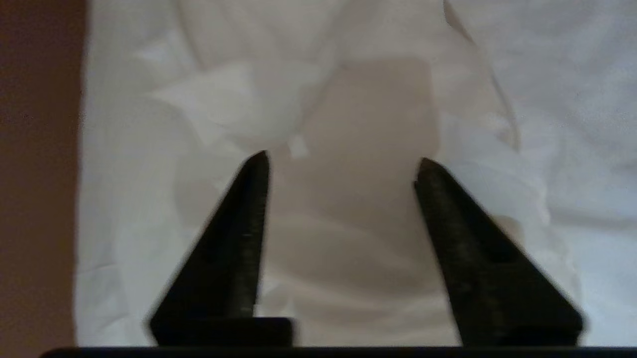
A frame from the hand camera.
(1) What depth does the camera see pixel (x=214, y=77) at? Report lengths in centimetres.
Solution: 24.6
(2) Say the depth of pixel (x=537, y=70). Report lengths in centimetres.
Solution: 24.7
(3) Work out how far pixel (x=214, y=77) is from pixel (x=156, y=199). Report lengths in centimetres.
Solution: 13.5
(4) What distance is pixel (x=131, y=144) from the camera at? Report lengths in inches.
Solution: 13.1
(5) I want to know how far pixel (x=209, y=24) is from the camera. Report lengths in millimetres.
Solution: 277
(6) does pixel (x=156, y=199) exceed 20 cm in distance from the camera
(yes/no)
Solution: yes
